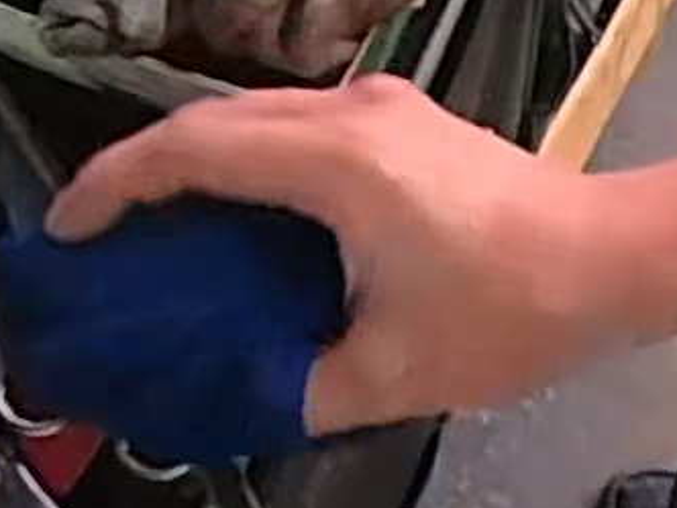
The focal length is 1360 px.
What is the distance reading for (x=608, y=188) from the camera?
36.2 centimetres

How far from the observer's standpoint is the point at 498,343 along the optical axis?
0.34 metres

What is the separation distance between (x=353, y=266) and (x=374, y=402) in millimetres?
34

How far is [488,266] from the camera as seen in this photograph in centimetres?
33.4

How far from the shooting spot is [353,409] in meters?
0.34

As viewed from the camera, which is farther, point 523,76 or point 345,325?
point 523,76

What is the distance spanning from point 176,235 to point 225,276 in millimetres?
16

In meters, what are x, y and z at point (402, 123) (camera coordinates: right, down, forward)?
(0.016, -0.033, 0.342)

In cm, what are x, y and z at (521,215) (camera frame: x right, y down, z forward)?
(4.5, -1.0, 33.7)

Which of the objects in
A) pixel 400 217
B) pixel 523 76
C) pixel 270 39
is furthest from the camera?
pixel 523 76

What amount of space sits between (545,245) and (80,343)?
0.12 meters

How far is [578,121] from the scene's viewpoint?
127.5cm

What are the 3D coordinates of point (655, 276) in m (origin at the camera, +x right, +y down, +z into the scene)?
(0.080, 0.006, 0.341)

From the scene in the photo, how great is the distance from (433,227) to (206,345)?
0.06 metres

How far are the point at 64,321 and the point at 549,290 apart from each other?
11.9 centimetres

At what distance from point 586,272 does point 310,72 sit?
137 mm

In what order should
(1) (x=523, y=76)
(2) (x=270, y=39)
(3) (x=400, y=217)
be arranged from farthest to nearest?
(1) (x=523, y=76) → (2) (x=270, y=39) → (3) (x=400, y=217)

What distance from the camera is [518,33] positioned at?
53.9cm

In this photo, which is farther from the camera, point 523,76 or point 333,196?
point 523,76

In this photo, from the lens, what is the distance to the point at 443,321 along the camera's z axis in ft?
1.09

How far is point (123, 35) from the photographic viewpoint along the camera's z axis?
0.43m

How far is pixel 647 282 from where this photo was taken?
0.34 metres

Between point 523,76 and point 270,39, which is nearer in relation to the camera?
point 270,39
